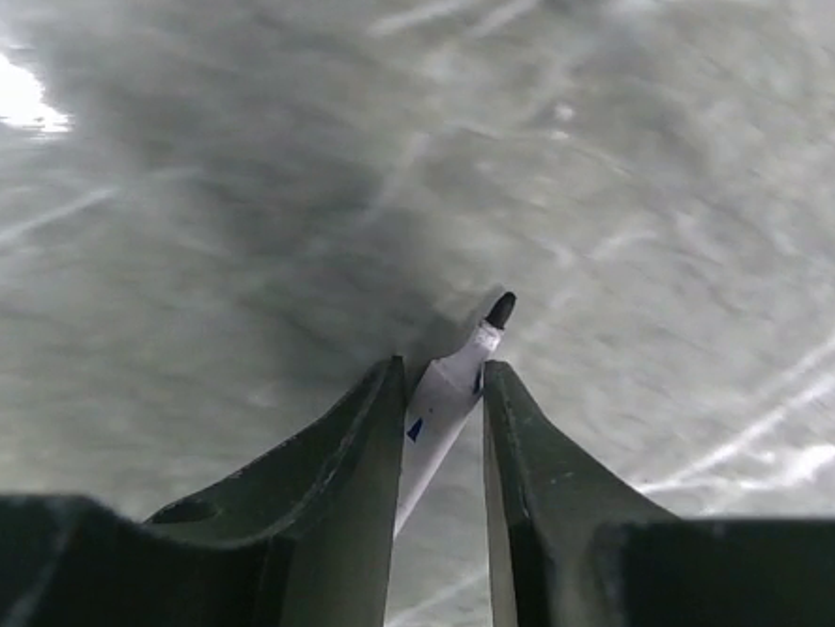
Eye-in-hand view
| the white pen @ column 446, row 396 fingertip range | 0.005 m |
